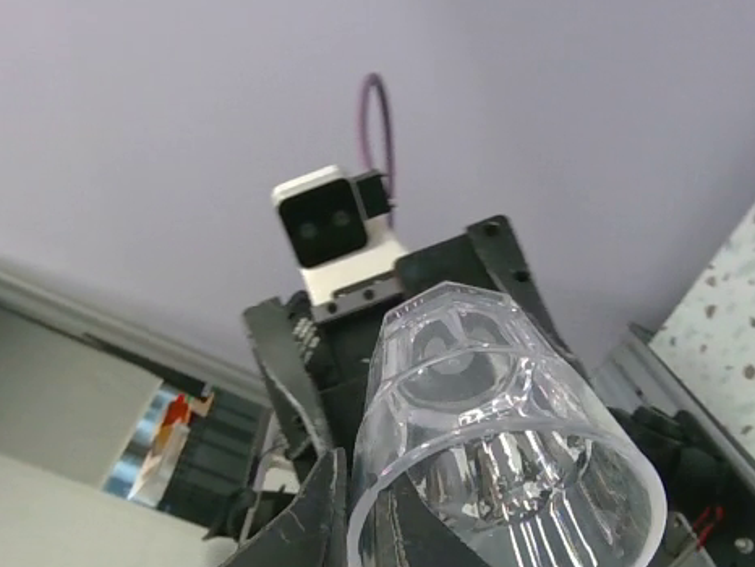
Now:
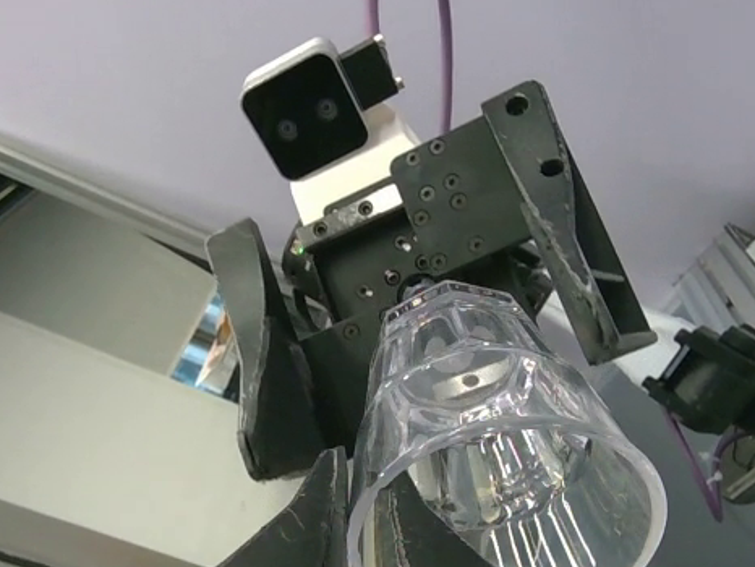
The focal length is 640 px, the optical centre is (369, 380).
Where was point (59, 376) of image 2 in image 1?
out of view
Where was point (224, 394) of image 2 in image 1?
[158, 507]
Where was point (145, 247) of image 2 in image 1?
[79, 359]
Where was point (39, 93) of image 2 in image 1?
[0, 206]
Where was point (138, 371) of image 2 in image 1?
[68, 485]
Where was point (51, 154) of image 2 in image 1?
[6, 262]
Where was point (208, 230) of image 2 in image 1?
[157, 333]
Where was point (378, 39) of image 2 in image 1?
moved
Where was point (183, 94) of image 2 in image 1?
[139, 209]
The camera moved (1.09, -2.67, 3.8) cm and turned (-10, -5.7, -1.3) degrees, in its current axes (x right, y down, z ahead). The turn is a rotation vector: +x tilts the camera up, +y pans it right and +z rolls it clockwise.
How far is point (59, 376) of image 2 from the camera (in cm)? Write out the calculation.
In image 1: out of view, so can't triangulate
Depth by eye ≈ 277.8 cm
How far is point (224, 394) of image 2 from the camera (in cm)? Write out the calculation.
In image 1: (158, 507)
Lens distortion: small
Without the rotation = (158, 507) rotated by (10, 5.7, 1.3) degrees = (228, 388)
Shift in y = 388 - 394 = -6 px, too small to triangulate
Depth by eye ≈ 314.9 cm
